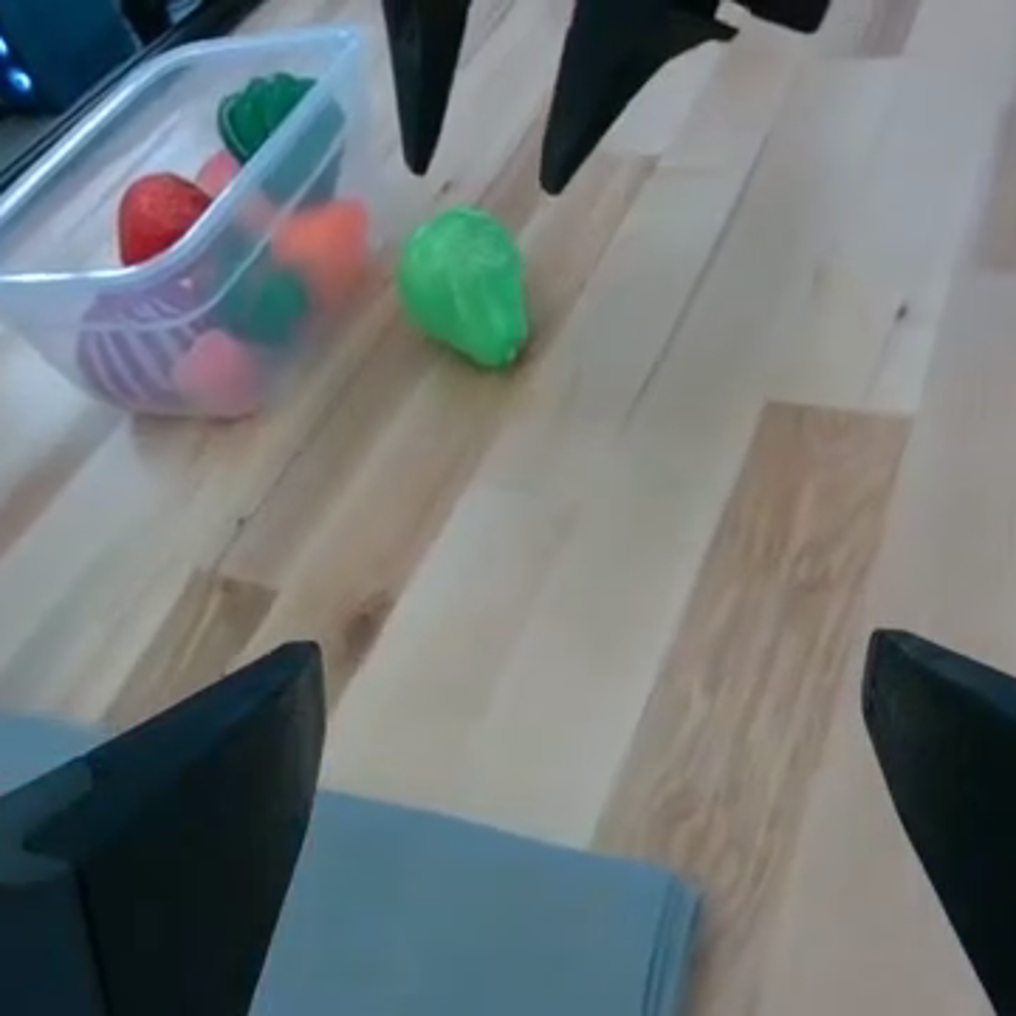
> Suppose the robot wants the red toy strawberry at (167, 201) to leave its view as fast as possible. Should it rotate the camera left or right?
right
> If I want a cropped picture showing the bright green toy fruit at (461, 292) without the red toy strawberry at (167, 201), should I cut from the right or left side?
left
